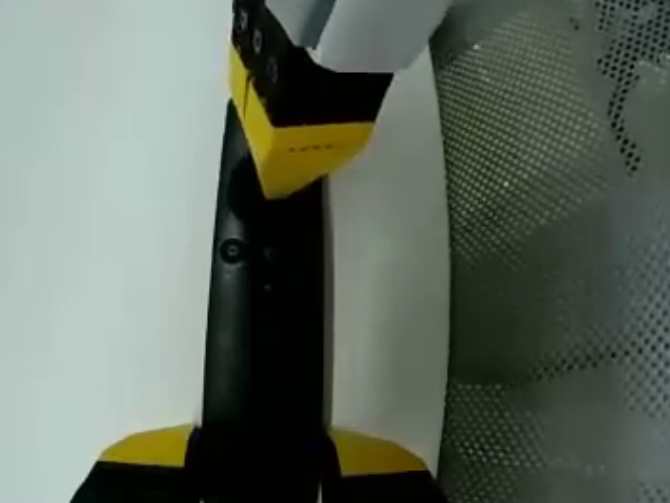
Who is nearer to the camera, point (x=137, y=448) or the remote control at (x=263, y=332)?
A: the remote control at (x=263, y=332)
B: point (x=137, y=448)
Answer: B
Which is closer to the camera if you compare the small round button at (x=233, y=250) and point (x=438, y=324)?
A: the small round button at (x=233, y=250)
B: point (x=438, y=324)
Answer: A
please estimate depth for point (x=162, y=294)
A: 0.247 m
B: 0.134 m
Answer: B
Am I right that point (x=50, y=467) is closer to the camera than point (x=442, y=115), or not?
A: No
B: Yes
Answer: B
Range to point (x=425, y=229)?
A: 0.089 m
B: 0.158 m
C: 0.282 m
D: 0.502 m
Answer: B
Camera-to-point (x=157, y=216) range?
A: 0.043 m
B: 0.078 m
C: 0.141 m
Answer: C
